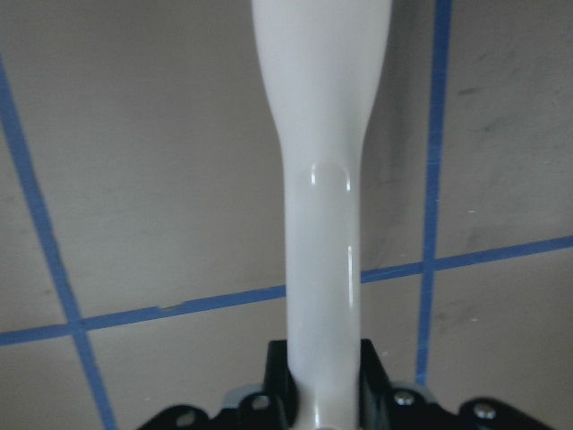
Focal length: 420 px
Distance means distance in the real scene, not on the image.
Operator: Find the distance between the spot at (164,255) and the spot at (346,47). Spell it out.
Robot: One hundred ninety-three millimetres
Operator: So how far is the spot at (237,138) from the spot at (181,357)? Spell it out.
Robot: One hundred sixty-four millimetres
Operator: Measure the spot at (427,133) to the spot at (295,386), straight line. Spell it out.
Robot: One hundred ninety-one millimetres
